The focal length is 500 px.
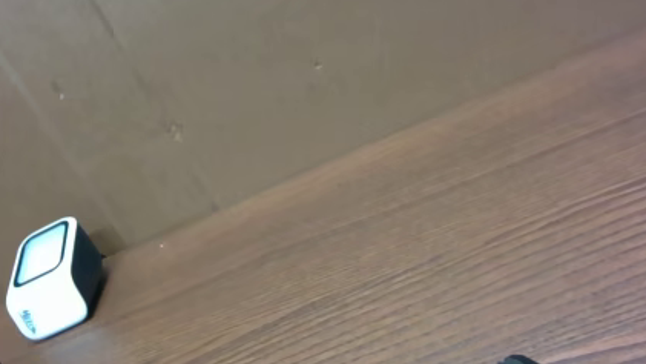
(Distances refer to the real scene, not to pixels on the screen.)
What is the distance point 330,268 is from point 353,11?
294 millimetres

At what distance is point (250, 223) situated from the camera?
1.915 ft

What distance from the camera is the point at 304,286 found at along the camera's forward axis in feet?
1.432

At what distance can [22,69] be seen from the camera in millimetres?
560

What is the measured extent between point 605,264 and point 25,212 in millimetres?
667

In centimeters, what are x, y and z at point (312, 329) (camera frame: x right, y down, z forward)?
(-0.9, 11.4, 38.4)

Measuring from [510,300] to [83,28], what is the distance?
20.29 inches

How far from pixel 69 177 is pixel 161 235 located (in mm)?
145

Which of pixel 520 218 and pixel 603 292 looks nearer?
pixel 603 292

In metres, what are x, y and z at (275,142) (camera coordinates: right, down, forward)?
(-0.062, -0.050, 0.625)

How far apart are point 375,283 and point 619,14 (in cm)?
42.6

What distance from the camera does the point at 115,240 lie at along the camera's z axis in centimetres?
67.1

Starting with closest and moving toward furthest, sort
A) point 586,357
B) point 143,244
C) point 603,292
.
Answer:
point 586,357
point 603,292
point 143,244

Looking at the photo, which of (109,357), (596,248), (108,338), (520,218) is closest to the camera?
(596,248)

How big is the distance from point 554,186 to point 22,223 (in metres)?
0.651

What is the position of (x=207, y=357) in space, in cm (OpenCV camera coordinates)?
(-9.6, 14.6, 40.2)

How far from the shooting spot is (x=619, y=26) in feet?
1.956

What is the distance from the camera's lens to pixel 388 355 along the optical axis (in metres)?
0.334

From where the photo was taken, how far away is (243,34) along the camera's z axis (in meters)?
0.567

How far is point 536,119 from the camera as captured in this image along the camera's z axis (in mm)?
523

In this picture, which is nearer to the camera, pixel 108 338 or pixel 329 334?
pixel 329 334

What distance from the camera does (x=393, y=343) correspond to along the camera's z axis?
1.121 ft

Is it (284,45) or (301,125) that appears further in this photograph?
(301,125)
